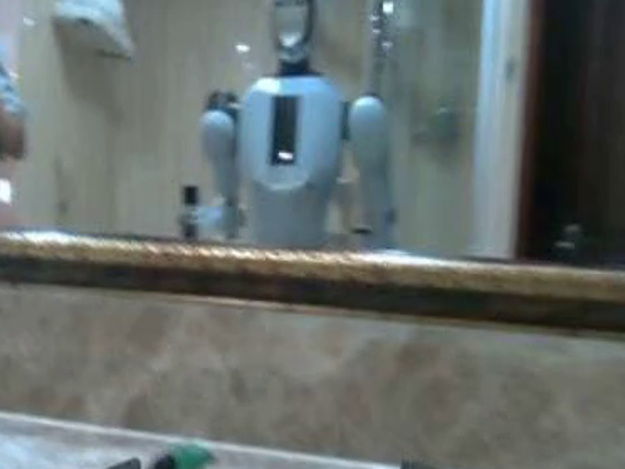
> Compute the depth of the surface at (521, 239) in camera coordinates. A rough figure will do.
171 centimetres
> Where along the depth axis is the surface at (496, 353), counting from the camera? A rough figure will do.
61 centimetres
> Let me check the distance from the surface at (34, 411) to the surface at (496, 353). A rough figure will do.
55 centimetres
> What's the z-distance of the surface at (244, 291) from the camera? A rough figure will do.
62 centimetres
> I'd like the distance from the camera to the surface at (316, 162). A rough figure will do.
146 centimetres
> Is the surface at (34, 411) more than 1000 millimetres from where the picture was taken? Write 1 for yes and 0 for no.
0
